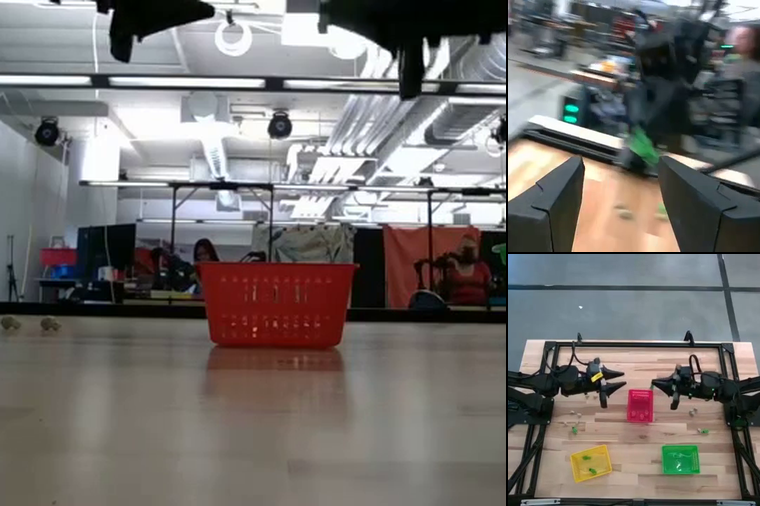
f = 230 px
Query: Guess how far pixel (x=530, y=74) is from the lens. Report lengths in inches.
Result: Estimated at 164.1 inches.
Query: How far from the camera would you say pixel (x=555, y=42) is (inches)?
Result: About 209.8 inches.
Query: How far into the scene is pixel (x=699, y=236), counting from the camera (inches)?
Result: 2.9 inches.
Query: I need the actual distance from pixel (x=530, y=74) to pixel (x=555, y=42), not the on-screen one. Report lengths in inches.
Result: Best guess: 61.1 inches.
Query: Tell me which of pixel (x=647, y=192) and pixel (x=512, y=52) sits nearer to the lens.
Result: Pixel (x=647, y=192) is nearer the lens.
Query: I'd like the distance from the camera to pixel (x=703, y=187). Report lengths in inches.
Result: About 3.0 inches from the camera.
Query: I want to know how far pixel (x=543, y=168) is from the camera. Report lengths in inches.
Result: 22.4 inches, roughly.
